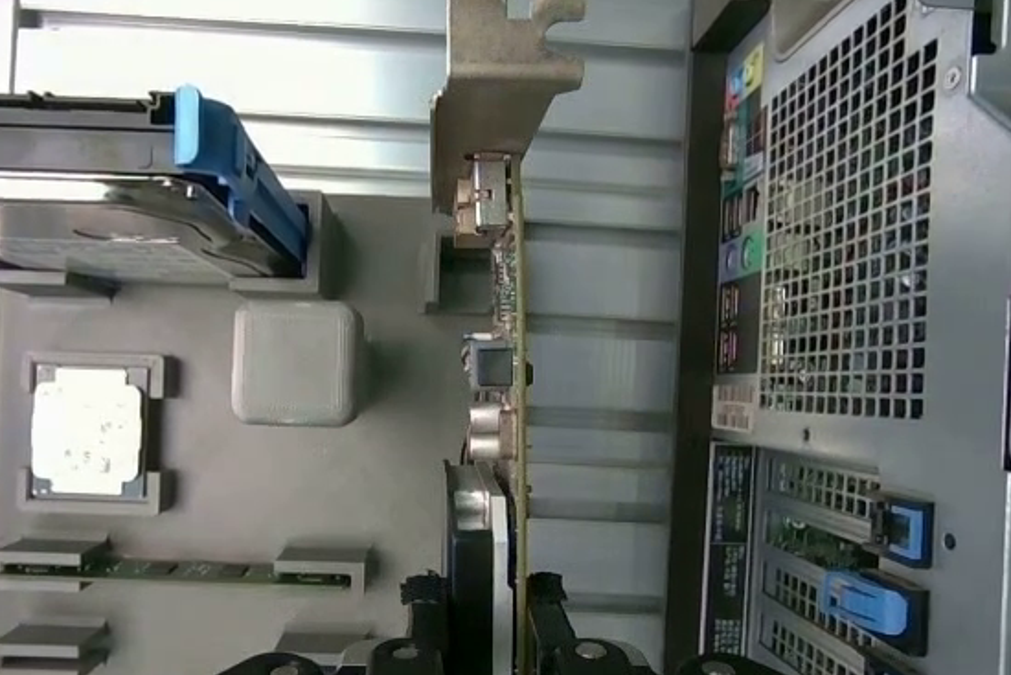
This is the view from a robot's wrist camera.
<question>How far from the camera would you say the plain grey block located at (295, 350) is?
[A] 25.4 cm
[B] 16.4 cm
[C] 39.4 cm</question>
<answer>B</answer>
<question>Determine the physical width of the plain grey block located at (295, 350).</question>
<answer>2.8 cm.</answer>
